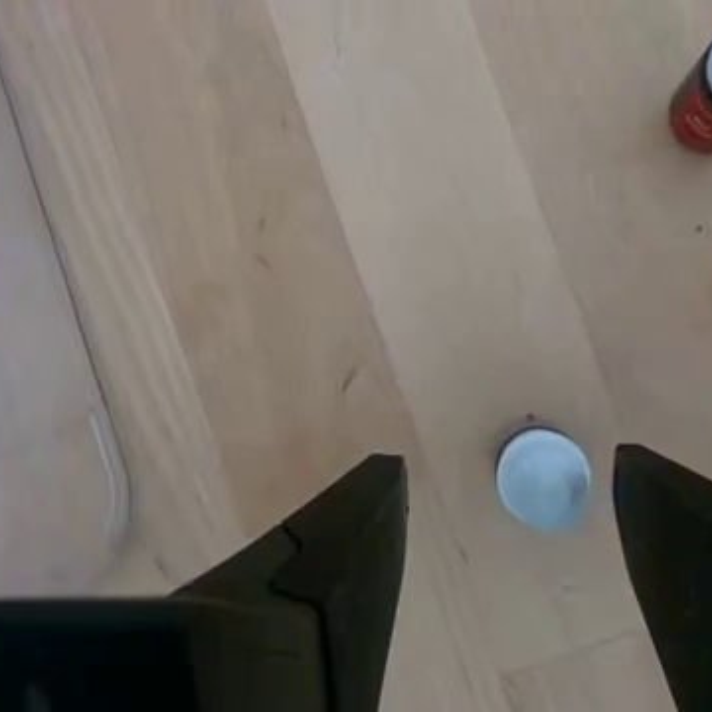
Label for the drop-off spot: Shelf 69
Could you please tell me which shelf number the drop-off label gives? The label gives shelf 69.
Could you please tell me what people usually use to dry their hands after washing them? A towel
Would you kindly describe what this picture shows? Seen from above, a dark gripper's two fingers are open on either side of a small object with a pale, round top on a light wooden surface, with a small red and black item near the upper right edge.
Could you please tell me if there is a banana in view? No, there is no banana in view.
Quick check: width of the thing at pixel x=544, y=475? around 18 millimeters
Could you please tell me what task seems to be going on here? Picking up a small round-topped object
